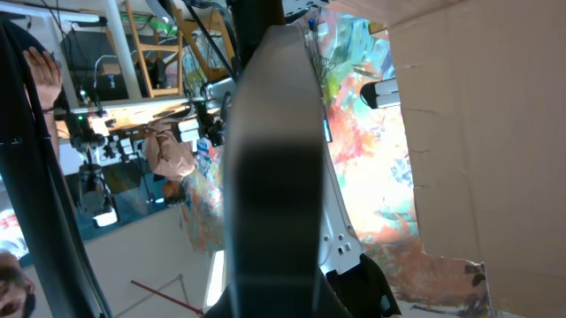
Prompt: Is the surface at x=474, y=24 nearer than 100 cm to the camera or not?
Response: yes

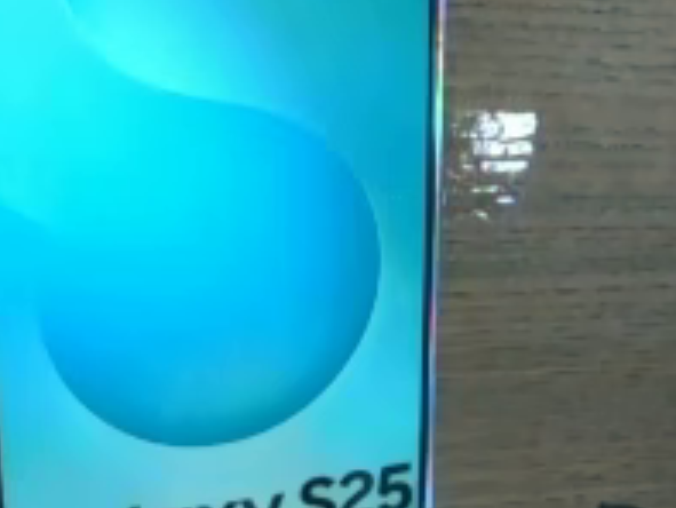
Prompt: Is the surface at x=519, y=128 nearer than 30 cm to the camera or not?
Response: yes

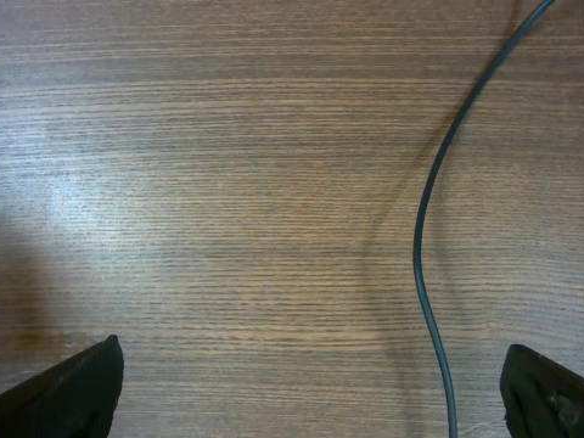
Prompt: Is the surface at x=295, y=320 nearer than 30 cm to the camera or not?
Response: yes

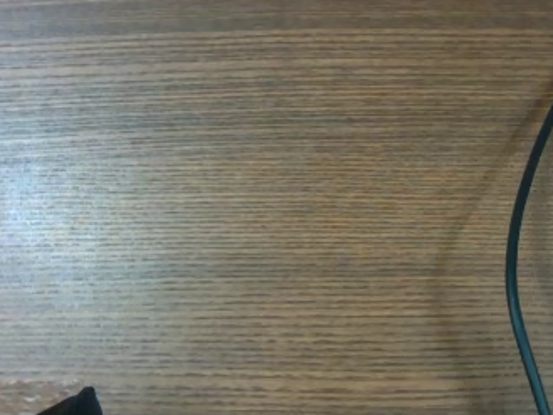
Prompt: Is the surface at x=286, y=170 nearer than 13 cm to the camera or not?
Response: no

